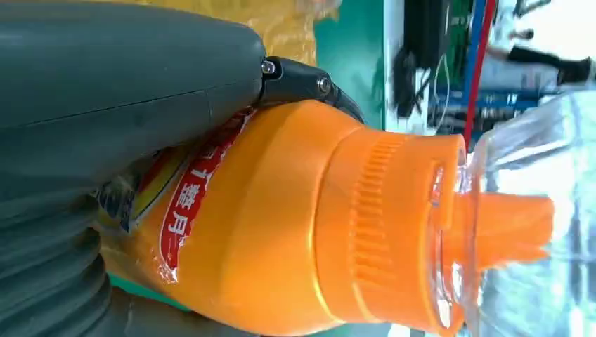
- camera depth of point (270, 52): 40.0 centimeters.
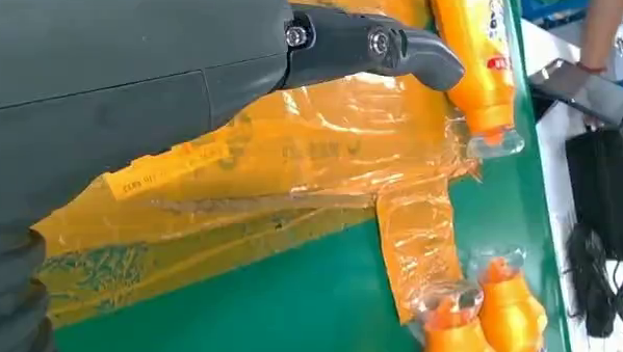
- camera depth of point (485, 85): 45.0 centimeters.
